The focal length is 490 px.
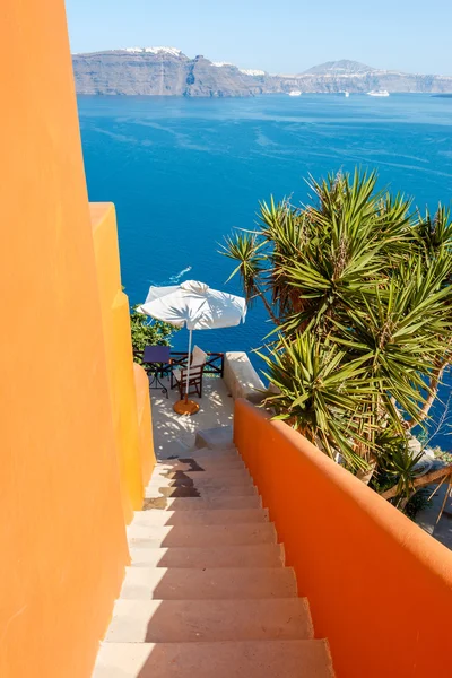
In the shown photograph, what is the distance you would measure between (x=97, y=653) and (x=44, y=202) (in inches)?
89.5

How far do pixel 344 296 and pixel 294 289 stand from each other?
829 mm

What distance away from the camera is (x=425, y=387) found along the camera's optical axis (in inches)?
197

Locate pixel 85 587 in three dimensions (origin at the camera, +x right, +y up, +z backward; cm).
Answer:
(-71, -125, -247)

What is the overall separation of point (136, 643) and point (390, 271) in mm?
5228

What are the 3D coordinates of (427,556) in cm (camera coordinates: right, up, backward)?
(73, -78, -176)

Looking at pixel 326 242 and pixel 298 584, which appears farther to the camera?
pixel 326 242

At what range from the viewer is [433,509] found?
308 inches

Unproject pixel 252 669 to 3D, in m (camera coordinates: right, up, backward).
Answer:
(0.13, -1.63, -2.41)

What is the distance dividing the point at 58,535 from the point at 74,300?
1.06 m

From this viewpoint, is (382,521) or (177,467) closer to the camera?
(382,521)

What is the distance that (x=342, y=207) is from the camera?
586 cm

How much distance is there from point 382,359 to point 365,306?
73 centimetres

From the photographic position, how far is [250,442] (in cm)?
609

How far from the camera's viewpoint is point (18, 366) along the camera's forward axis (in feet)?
5.28

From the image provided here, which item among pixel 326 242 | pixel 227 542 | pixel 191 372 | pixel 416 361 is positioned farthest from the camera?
pixel 191 372

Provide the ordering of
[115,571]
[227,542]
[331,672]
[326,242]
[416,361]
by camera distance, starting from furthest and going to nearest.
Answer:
[326,242]
[416,361]
[227,542]
[115,571]
[331,672]

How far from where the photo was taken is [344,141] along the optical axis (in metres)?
72.6

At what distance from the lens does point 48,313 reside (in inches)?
76.5

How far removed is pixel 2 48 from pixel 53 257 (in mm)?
769

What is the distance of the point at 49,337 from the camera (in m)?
1.96

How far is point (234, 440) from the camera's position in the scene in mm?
7750

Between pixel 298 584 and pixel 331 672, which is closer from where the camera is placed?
pixel 331 672
